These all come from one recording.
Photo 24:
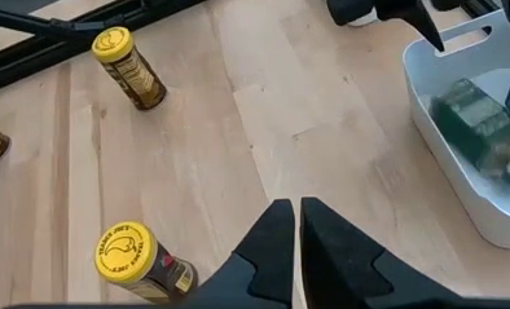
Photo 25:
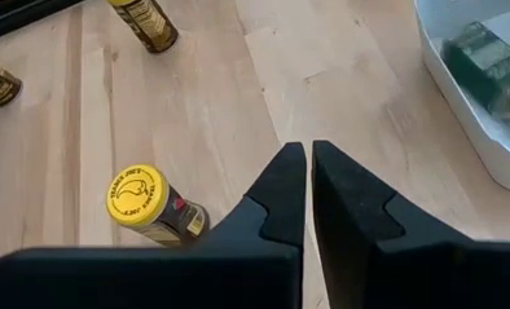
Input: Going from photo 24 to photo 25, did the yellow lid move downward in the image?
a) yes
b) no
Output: b
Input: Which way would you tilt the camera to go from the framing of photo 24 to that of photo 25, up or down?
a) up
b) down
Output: b
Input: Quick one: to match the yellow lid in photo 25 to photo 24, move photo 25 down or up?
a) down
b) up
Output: a
